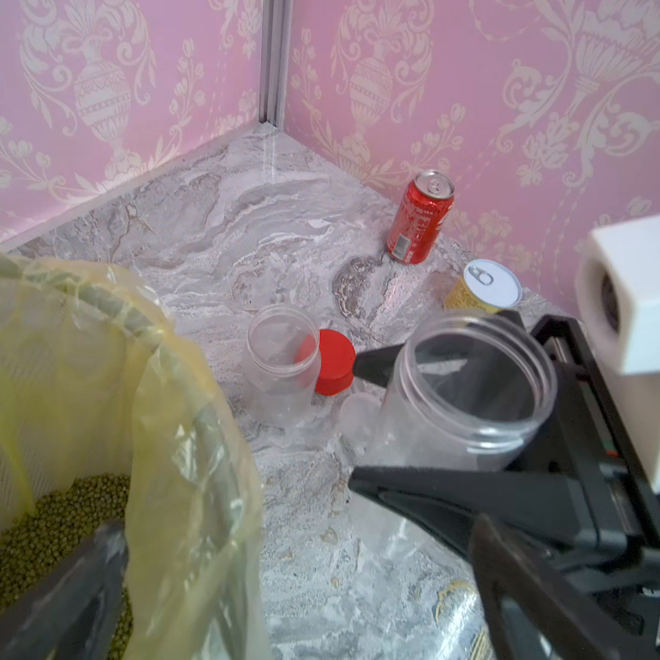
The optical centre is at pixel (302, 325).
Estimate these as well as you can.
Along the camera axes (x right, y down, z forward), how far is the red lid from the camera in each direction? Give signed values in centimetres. (4.1, 2.5, 43.2)
